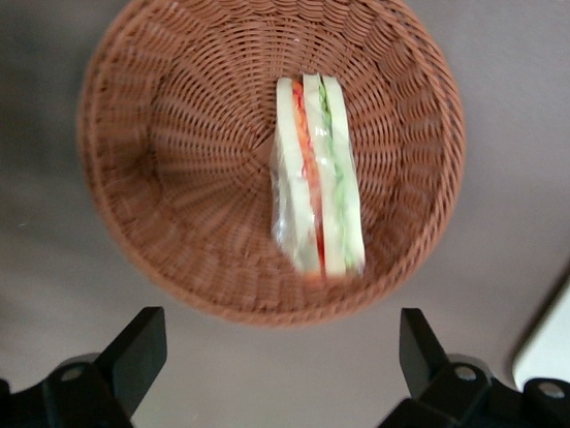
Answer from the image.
To get my fingers lined up with the sandwich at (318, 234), which way and how far do I move sideways? 0.014 m right.
Estimate the camera's range to the sandwich. 0.256 m.
In this image, how far are the gripper's fingertips from the basket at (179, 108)? 0.233 m.
